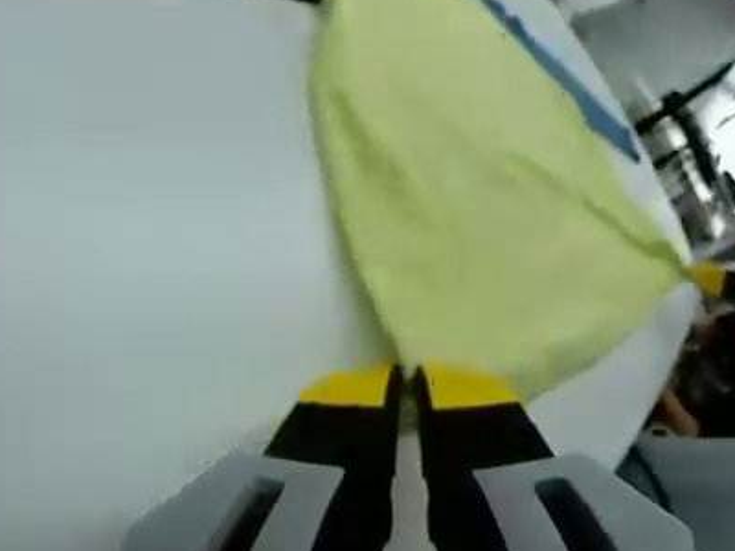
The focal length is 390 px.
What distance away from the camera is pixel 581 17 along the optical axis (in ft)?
10.266

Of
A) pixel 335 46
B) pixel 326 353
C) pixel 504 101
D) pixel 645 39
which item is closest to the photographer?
pixel 326 353

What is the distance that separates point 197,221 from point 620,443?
27.5 cm

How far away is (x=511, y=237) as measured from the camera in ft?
0.650

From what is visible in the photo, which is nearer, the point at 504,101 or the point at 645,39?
the point at 504,101

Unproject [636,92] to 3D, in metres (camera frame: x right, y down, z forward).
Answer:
(1.510, -0.961, 1.624)

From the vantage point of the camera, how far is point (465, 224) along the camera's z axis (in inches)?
6.93

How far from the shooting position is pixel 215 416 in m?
0.099

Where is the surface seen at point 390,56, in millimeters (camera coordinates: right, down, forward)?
(11, -120, 190)

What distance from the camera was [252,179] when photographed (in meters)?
0.129

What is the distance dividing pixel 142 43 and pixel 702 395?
117.0 centimetres

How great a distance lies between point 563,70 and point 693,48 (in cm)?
448.0

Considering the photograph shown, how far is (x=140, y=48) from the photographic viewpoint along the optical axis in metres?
0.114

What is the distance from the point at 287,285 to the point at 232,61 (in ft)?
0.315

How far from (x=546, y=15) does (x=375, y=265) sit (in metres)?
0.750

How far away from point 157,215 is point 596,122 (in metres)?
0.532

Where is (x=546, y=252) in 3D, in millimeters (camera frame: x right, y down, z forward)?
(106, -11, 215)

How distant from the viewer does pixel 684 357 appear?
2.685ft

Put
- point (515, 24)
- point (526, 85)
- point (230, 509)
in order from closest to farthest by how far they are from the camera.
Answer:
point (230, 509), point (526, 85), point (515, 24)

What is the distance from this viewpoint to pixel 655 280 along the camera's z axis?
29.1 centimetres

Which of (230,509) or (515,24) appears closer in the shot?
(230,509)

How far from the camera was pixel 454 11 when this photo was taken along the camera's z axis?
27.4 centimetres

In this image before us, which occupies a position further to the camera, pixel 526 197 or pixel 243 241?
pixel 526 197
